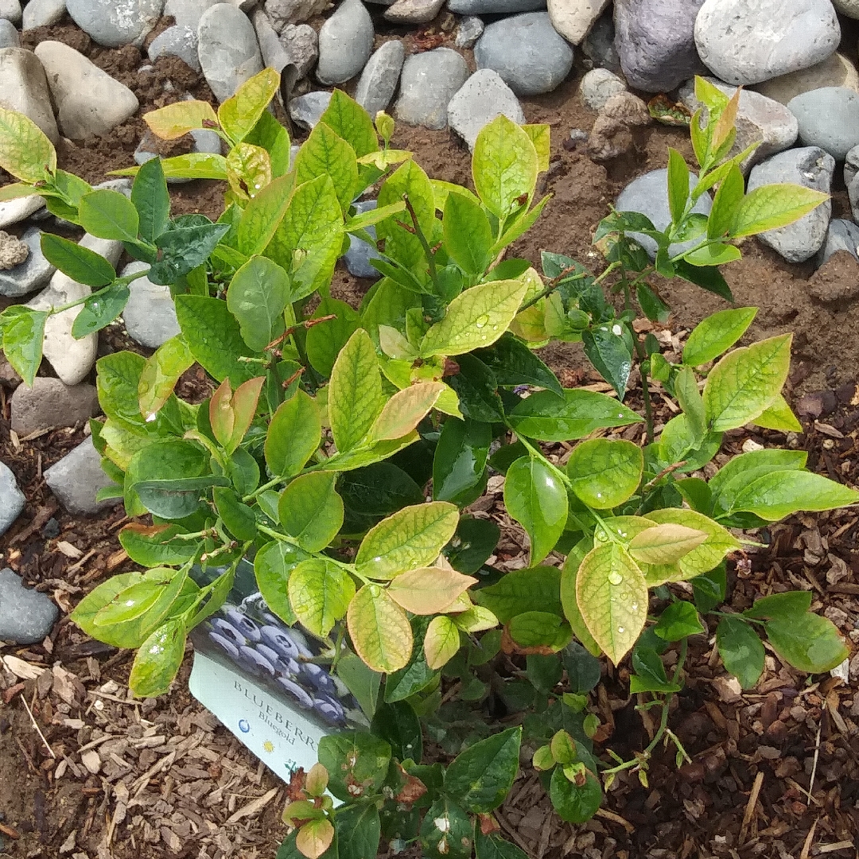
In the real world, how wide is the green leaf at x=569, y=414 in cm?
2.2
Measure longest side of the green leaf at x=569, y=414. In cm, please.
5.6
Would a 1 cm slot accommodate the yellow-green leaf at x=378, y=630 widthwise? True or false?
False
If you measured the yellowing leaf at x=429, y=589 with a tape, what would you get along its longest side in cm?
3.5
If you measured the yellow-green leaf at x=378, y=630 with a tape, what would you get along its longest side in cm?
3.5
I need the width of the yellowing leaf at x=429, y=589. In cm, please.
1.8
